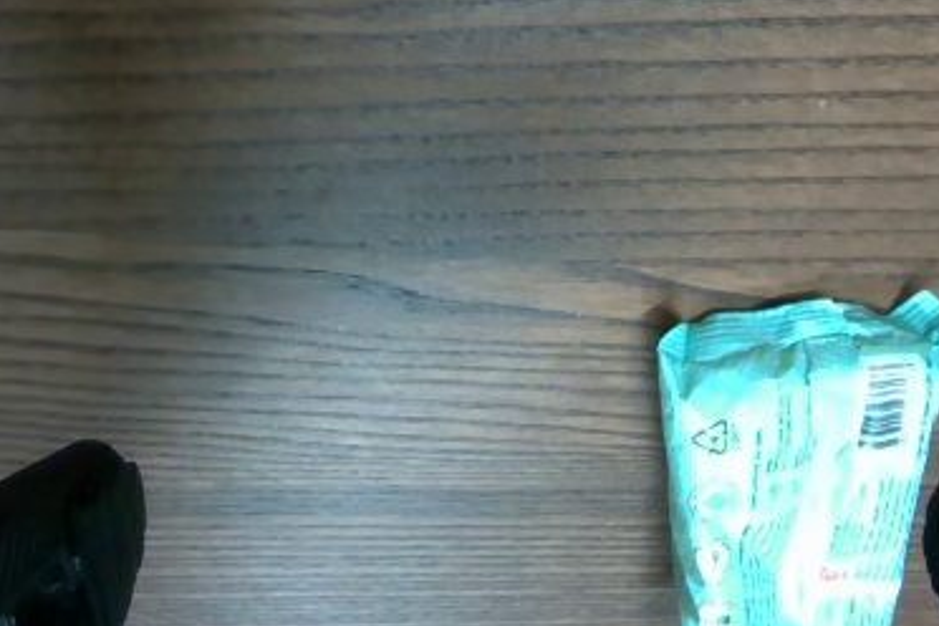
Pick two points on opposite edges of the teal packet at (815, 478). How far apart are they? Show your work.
True span ≈ 6.9 cm
Opposite edges: (669, 488), (923, 471)
Apparent span = √((923 - 669)² + (488 - 471)²) = 255 px
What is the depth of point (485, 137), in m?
0.181
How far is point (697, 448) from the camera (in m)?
0.199
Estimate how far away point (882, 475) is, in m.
0.213
